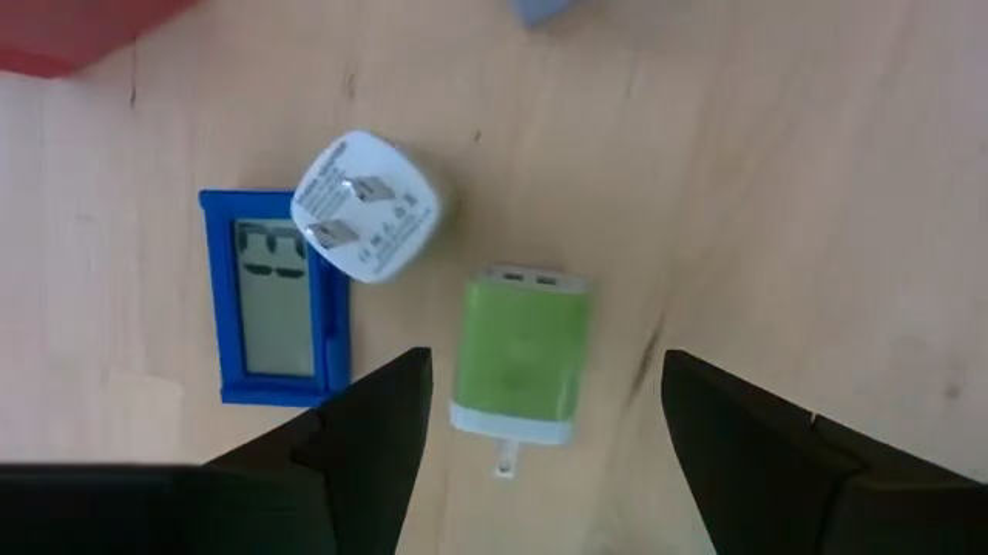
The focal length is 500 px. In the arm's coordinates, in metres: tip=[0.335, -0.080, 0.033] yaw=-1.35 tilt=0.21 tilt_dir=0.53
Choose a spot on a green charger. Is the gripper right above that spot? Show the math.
Green charger: at (522, 353)
Going straight down, the gripper lands at: (543, 350)
Gap right in the picture ≈ -0.005 m
Gap up in the picture ≈ -0.001 m
Picture right, in the arm's axes = (cos(yaw), sin(yaw)) = (cos(-1.35), sin(-1.35)) = (0.219, -0.976)
Picture up, in the arm's axes = (-sin(yaw), cos(yaw)) = (0.976, 0.219)
Move = gap right × picture right + gap up × picture up = -0.005 × (0.219, -0.976) + (-0.001) × (0.976, 0.219) = (-0.002, 0.005) m
Goal = tip + move = (0.335, -0.080) + (-0.002, 0.005) = (0.333, -0.075) m
Length of the move = √((-0.002)² + 0.005²) = 0.005 m
Lined up (within 0.02 m)? 0.005 < 0.02, so yes
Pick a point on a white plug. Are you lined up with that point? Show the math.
White plug: at (366, 207)
Going straight down, the gripper lands at: (543, 350)
Gap right in the picture ≈ -0.040 m
Gap up in the picture ≈ 0.036 m
Picture right, in the arm's axes = (cos(yaw), sin(yaw)) = (cos(-1.35), sin(-1.35)) = (0.219, -0.976)
Picture up, in the arm's axes = (-sin(yaw), cos(yaw)) = (0.976, 0.219)
Move = gap right × picture right + gap up × picture up = -0.040 × (0.219, -0.976) + 0.036 × (0.976, 0.219) = (0.026, 0.047) m
Goal = tip + move = (0.335, -0.080) + (0.026, 0.047) = (0.361, -0.033) m
Length of the move = √(0.026² + 0.047²) = 0.054 m
Lined up (within 0.02 m)? 0.054 ≥ 0.02, so no
